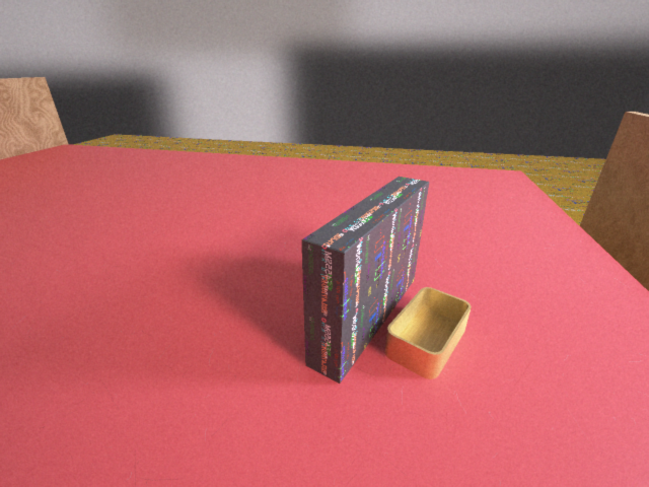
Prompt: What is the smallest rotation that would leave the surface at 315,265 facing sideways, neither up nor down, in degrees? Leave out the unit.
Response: 0

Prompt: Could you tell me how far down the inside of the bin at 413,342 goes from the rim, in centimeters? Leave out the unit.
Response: 2.7

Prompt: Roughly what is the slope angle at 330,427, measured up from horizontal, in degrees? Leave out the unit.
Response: 0

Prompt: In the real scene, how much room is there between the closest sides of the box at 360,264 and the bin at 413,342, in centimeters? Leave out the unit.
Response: 1.7

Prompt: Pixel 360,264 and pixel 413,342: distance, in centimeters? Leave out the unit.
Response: 12.3

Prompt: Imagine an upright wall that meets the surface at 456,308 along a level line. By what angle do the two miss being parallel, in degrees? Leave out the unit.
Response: 0

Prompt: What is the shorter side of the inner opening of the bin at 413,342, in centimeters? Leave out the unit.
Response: 4.7

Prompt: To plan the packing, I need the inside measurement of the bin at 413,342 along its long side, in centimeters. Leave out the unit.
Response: 8.6

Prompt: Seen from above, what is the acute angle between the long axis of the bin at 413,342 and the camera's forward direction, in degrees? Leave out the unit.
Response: 38

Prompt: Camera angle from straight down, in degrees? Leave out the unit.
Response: 62

